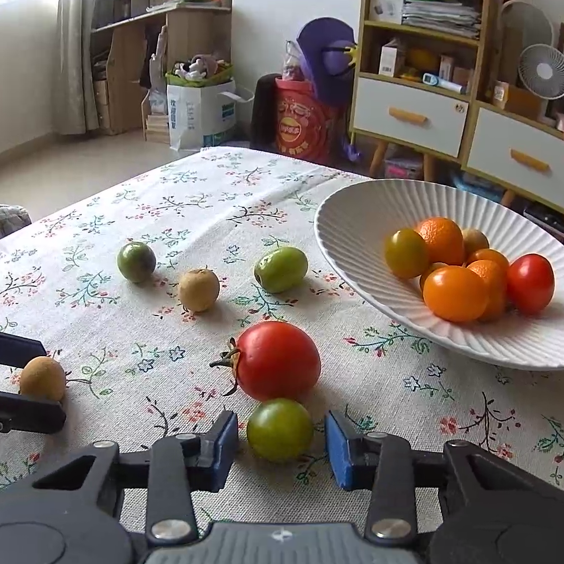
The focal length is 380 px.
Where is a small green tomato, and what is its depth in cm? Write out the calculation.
Position in the image: (280, 429)
Edge pixels: (247, 438), (312, 422)
Size in pixels = sqrt((312 - 247)^2 + (438 - 422)^2) = 67 px
Physical size ≈ 2.7 cm
Depth = focal length * physical size / size in pixels = 380 * 2.7 / 67 = 15.3 cm
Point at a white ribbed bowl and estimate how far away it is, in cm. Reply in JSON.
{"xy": [550, 334], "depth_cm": 17.9}
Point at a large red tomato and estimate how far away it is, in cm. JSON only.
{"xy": [279, 360], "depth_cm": 15.9}
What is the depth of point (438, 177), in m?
1.07
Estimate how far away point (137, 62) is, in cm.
158.4
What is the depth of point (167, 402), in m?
0.17
